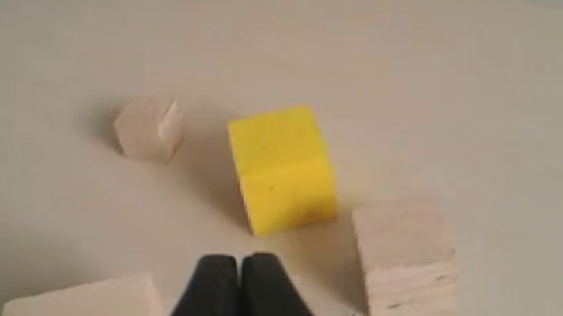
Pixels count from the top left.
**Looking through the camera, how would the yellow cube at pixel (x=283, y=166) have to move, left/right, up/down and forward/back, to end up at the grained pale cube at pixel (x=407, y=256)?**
2.6 in to the right; 1.9 in down; 2.1 in back.

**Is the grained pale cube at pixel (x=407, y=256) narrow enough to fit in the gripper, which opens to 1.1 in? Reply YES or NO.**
NO.

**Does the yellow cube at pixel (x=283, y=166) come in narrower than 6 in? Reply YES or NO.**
YES.

